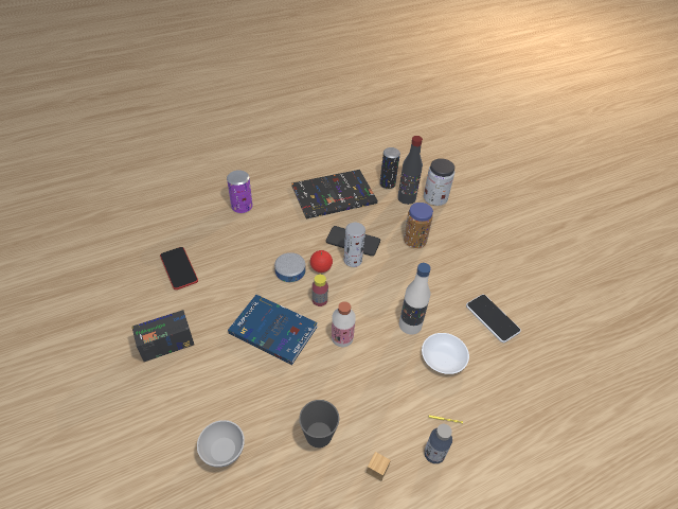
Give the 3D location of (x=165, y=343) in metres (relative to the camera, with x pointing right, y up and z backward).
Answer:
(-0.413, -0.211, -1.272)

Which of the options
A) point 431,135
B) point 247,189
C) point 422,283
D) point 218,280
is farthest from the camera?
point 431,135

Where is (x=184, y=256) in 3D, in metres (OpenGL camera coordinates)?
(-0.436, -0.004, -1.507)

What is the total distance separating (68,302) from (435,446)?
99.5cm

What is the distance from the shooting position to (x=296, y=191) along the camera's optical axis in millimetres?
1699

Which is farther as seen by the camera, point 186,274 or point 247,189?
point 247,189

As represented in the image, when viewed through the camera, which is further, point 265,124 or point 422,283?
point 265,124

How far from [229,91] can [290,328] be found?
1.148 m

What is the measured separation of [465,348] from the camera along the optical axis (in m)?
1.322

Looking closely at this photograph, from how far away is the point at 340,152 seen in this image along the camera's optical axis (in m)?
1.859

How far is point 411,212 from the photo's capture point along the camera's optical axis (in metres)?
1.487

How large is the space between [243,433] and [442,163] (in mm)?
968

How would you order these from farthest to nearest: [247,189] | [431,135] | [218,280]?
[431,135] → [247,189] → [218,280]

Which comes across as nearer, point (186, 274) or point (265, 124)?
point (186, 274)

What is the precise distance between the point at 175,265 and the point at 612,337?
46.68 inches

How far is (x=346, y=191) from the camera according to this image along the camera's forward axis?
5.603 feet

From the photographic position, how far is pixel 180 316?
4.244ft

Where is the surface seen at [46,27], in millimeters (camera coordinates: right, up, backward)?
(-1308, 1015, -2381)

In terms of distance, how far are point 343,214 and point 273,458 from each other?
772mm

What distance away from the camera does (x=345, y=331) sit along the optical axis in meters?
1.285

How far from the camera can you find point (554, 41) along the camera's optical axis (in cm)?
245.8

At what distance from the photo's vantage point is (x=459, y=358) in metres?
1.320

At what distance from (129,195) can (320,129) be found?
701mm
